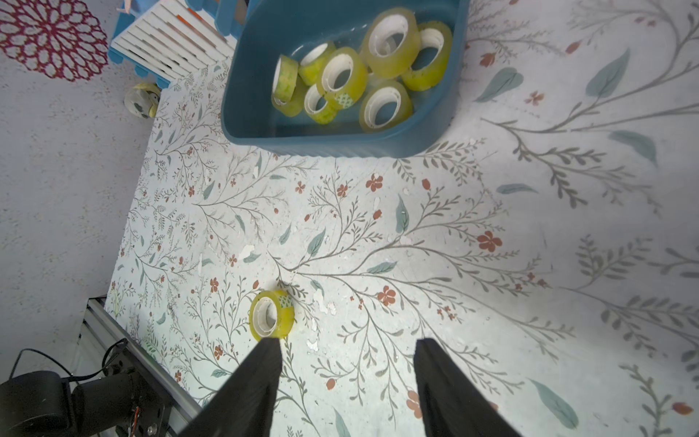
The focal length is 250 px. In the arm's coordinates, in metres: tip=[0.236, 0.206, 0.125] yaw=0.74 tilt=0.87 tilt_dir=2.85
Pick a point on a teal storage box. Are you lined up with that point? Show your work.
Teal storage box: pixel (287, 26)
Going straight down, the gripper lands at: (424, 318)
Offset right in the picture ≈ -0.131 m
Offset up in the picture ≈ 0.306 m
Picture right, in the arm's axes = (cos(yaw), sin(yaw)) = (cos(0.74), sin(0.74)) = (0.738, 0.674)
Picture up, in the arm's axes = (-sin(yaw), cos(yaw)) = (-0.674, 0.738)
Move = offset right · picture right + offset up · picture up = -0.131 · (0.738, 0.674) + 0.306 · (-0.674, 0.738) = (-0.303, 0.138) m
Target = tip + move = (0.236, 0.206) + (-0.303, 0.138) = (-0.067, 0.344) m
Distance to move = √((-0.303)² + 0.138²) = 0.333 m
Lined up (within 0.02 m)? 0.333 ≥ 0.02, so no
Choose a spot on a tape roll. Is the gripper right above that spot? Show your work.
Tape roll: pixel (265, 304)
Going straight down, the gripper lands at: (424, 318)
Offset right in the picture ≈ -0.166 m
Offset up in the picture ≈ 0.003 m
Picture right, in the arm's axes = (cos(yaw), sin(yaw)) = (cos(0.74), sin(0.74)) = (0.738, 0.674)
Picture up, in the arm's axes = (-sin(yaw), cos(yaw)) = (-0.674, 0.738)
Move = offset right · picture right + offset up · picture up = -0.166 · (0.738, 0.674) + 0.003 · (-0.674, 0.738) = (-0.125, -0.110) m
Target = tip + move = (0.236, 0.206) + (-0.125, -0.110) = (0.111, 0.096) m
Distance to move = √((-0.125)² + (-0.110)²) = 0.167 m
Lined up (within 0.02 m)? 0.167 ≥ 0.02, so no
